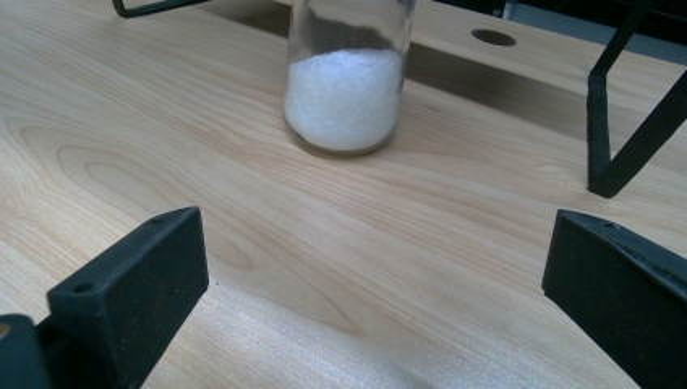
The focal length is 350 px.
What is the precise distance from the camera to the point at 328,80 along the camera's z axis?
145mm

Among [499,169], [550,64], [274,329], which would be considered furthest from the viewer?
[550,64]

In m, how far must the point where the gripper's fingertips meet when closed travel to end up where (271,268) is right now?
0.039

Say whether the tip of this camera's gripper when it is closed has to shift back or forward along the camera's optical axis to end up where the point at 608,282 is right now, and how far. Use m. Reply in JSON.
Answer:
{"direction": "back", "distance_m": 0.045}

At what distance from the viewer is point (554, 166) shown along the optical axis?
186mm

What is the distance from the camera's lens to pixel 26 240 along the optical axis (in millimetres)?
117

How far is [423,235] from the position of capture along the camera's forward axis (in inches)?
5.52

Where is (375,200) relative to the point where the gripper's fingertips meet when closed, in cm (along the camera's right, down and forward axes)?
(0.5, -0.4, 3.9)

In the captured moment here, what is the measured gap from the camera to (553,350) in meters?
0.111

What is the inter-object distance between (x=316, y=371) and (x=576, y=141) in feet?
0.652

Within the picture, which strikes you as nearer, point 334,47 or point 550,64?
point 334,47

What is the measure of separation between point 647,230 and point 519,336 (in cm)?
9.6

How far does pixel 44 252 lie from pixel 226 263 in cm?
5.9

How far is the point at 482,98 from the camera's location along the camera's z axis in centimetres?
23.5

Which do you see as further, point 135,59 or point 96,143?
point 135,59

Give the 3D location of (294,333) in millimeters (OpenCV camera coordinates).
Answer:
(-15, 42, 106)

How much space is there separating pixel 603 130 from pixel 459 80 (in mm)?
95

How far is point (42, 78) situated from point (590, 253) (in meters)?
0.254

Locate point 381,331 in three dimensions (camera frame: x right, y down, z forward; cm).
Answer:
(1.2, 4.3, 11.0)

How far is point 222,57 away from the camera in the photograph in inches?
9.18

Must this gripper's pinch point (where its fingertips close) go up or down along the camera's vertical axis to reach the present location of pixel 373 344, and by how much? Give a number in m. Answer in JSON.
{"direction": "down", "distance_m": 0.039}

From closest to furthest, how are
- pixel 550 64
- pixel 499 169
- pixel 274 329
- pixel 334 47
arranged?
pixel 274 329
pixel 334 47
pixel 499 169
pixel 550 64

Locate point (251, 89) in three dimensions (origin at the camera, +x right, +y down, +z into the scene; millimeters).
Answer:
(-53, -61, 207)

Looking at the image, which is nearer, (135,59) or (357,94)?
(357,94)

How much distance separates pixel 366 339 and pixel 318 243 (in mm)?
39

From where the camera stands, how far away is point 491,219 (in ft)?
0.497

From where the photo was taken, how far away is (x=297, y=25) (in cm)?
14.4
